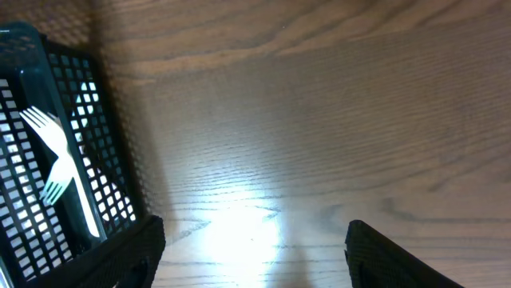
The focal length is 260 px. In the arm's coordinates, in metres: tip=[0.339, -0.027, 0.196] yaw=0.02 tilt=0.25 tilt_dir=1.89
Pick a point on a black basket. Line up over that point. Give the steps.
Black basket: at (50, 76)
Going straight down, the gripper lands at: (268, 140)
Offset right in the image ≈ -0.185 m
Offset up in the image ≈ 0.067 m
Image right, in the arm's axes = (cos(yaw), sin(yaw)) = (cos(0.02), sin(0.02)) = (1.000, 0.020)
Image up, in the arm's axes = (-sin(yaw), cos(yaw)) = (-0.020, 1.000)
Move = offset right * image right + offset up * image up = -0.185 * (1.000, 0.020) + 0.067 * (-0.020, 1.000) = (-0.186, 0.063) m
New position = tip + move = (0.339, -0.027) + (-0.186, 0.063) = (0.153, 0.036) m
Length of the move = sqrt((-0.186)^2 + 0.063^2) = 0.196 m
Already lined up (within 0.02 m)? 0.196 >= 0.02, so no
